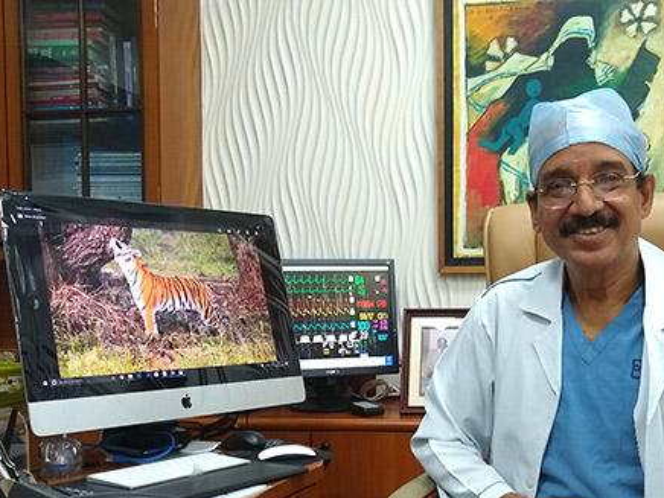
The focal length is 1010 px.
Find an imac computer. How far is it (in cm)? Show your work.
Position in the image: (143, 311)
Endpoints: (9, 280), (293, 344)
Apparent size = √((293 − 9)² + (344 − 280)²) = 291 px
True size ≈ 54.0 cm
Depth = focal length × true size / apparent size = 1010 × 54.0 / 291 = 187.4 cm
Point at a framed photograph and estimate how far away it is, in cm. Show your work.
Position in the image: (424, 351)
Endpoints: (404, 411), (439, 309)
Apparent size = √((439 − 404)² + (411 − 309)²) = 108 px
True size ≈ 27.7 cm
Depth = focal length × true size / apparent size = 1010 × 27.7 / 108 = 259.0 cm
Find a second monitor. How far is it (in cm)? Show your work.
Position in the image: (341, 325)
Endpoints: (337, 410), (344, 259)
Apparent size = √((344 − 337)² + (410 − 259)²) = 151 px
True size ≈ 39.5 cm
Depth = focal length × true size / apparent size = 1010 × 39.5 / 151 = 264.2 cm
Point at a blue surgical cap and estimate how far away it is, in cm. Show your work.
Position in the image: (584, 127)
Endpoints: (529, 131), (637, 125)
Apparent size = √((637 − 529)² + (131 − 125)²) = 108 px
True size ≈ 19.4 cm
Depth = focal length × true size / apparent size = 1010 × 19.4 / 108 = 181.4 cm
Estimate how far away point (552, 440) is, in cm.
181.8
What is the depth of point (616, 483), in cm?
176.3
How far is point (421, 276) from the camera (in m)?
2.835
